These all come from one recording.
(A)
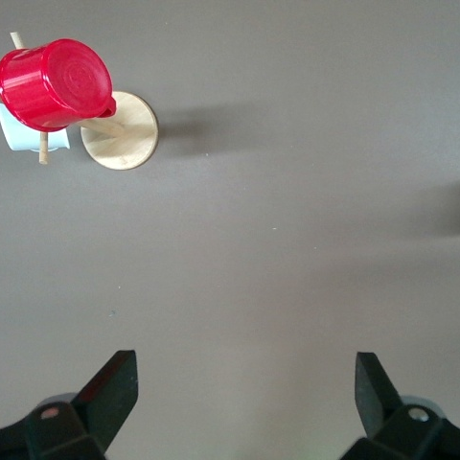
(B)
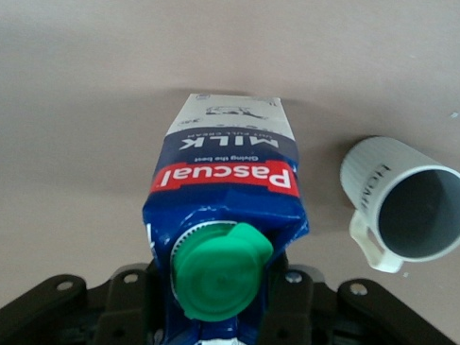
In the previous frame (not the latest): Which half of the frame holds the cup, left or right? Left
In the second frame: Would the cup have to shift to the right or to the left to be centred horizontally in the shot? Left
